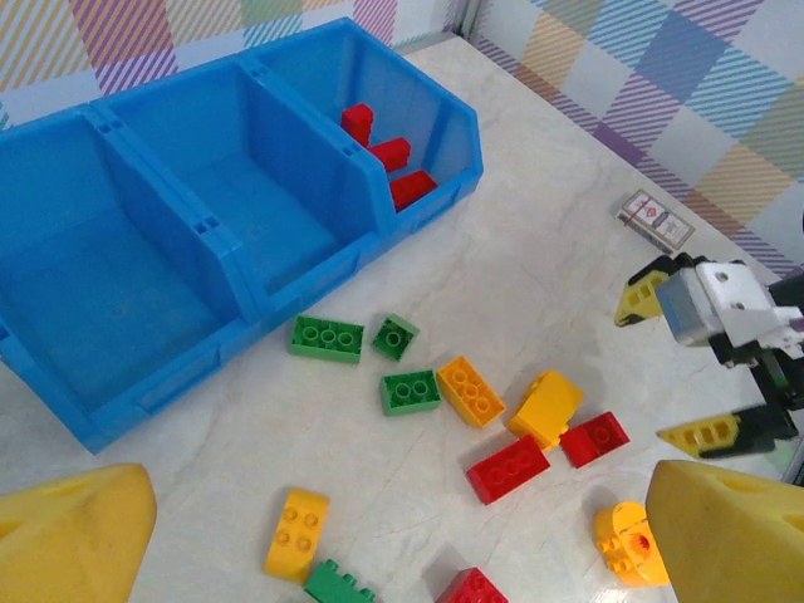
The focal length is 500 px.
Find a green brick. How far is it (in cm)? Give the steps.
Location: (324, 339)
Opposite edges: (293, 334), (360, 345)
Span in pixels = √((360 − 293)² + (345 − 334)²) = 68 px
Actual span ≈ 6.2 cm
Depth = focal length × actual span / span in pixels = 500 × 6.2 / 68 = 45.6 cm
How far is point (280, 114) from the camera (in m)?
0.477
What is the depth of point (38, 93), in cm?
47.5
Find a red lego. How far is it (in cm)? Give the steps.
Location: (520, 461)
Opposite edges: (498, 453), (517, 486)
Span in pixels = √((517 − 498)² + (486 − 453)²) = 38 px
Actual span ≈ 3.1 cm
Depth = focal length × actual span / span in pixels = 500 × 3.1 / 38 = 40.8 cm
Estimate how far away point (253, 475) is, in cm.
39.1
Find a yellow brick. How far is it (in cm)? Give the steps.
Location: (292, 553)
Opposite edges: (276, 529), (318, 542)
Span in pixels = √((318 − 276)² + (542 − 529)²) = 44 px
Actual span ≈ 3.2 cm
Depth = focal length × actual span / span in pixels = 500 × 3.2 / 44 = 36.4 cm
